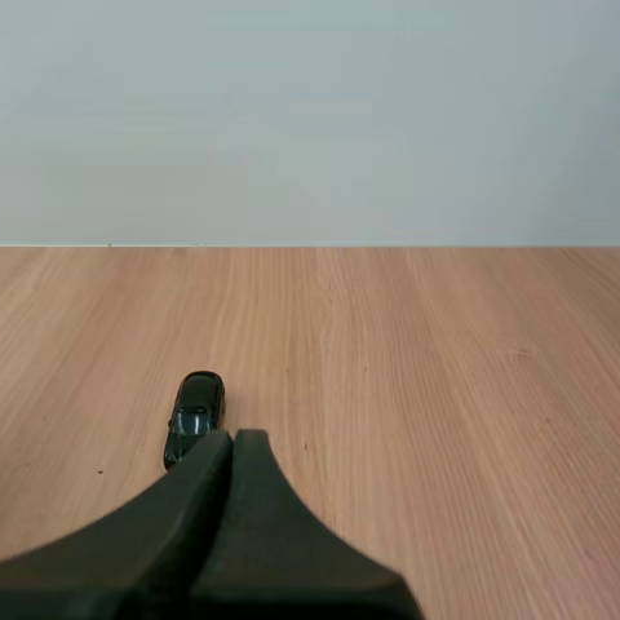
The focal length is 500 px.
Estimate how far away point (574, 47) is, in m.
0.393
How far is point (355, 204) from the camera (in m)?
0.465
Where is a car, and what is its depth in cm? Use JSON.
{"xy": [195, 416], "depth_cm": 27.6}
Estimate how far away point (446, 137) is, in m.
0.431
